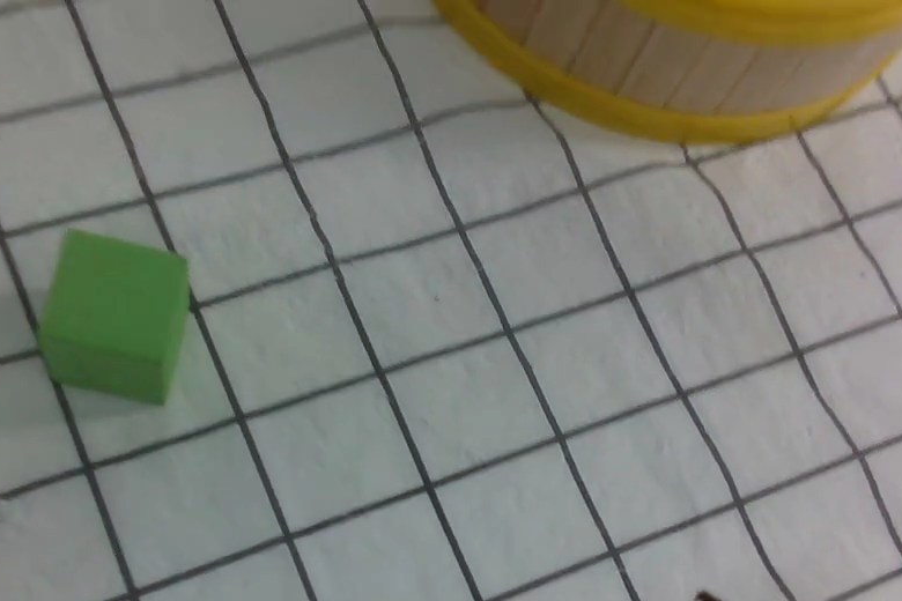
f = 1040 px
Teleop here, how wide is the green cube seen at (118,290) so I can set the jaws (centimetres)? 3.7 centimetres
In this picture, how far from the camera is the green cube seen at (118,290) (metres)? 0.288 metres
